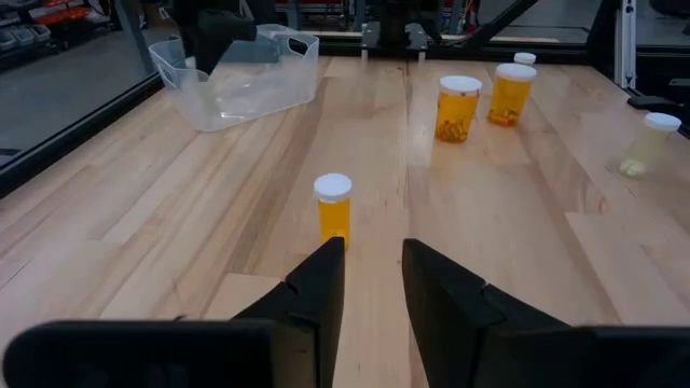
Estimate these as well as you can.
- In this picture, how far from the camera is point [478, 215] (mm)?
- 318 mm
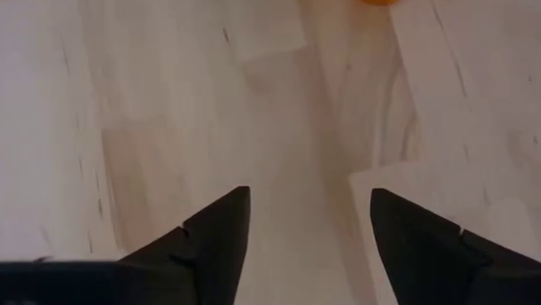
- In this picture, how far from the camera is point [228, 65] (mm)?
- 194 mm
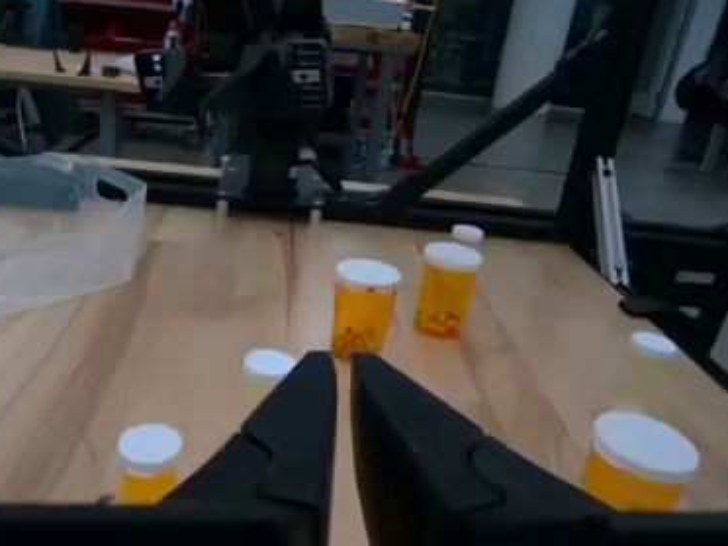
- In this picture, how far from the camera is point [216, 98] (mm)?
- 493 mm
